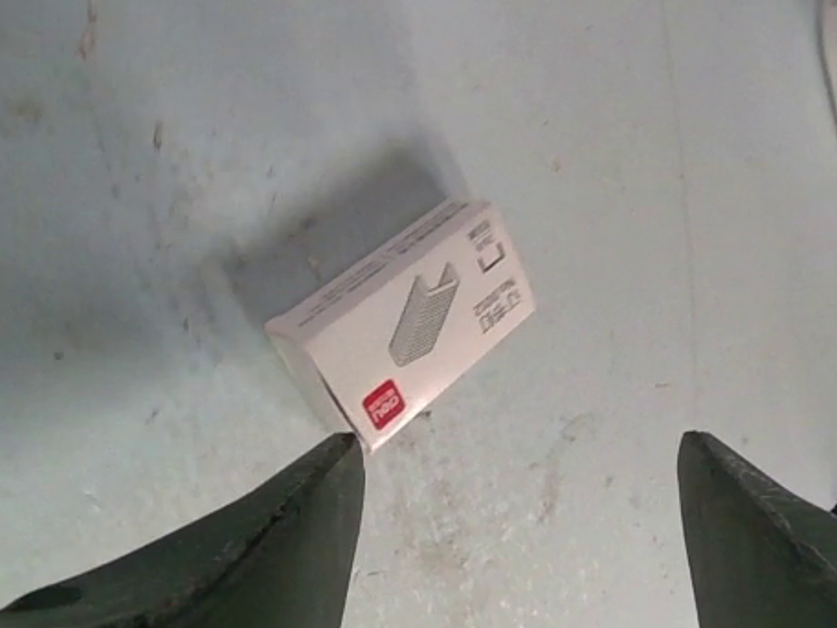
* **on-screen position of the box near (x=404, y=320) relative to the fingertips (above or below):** above
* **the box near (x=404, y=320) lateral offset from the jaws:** 2.4 cm to the left
